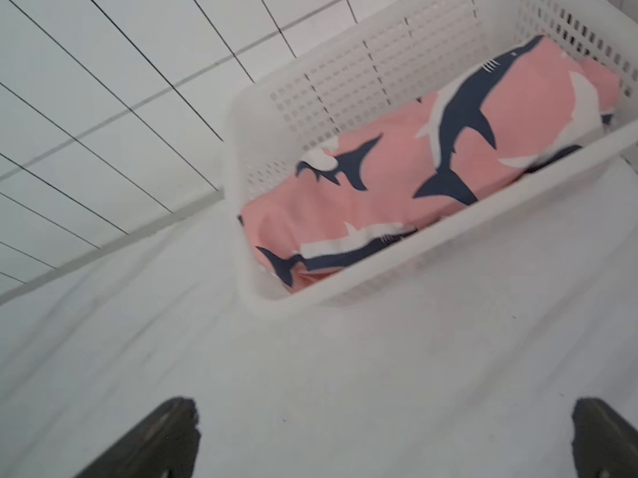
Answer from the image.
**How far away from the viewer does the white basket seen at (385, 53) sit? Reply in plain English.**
The depth is 16.8 inches.

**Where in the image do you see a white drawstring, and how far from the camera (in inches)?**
I can't spot any white drawstring.

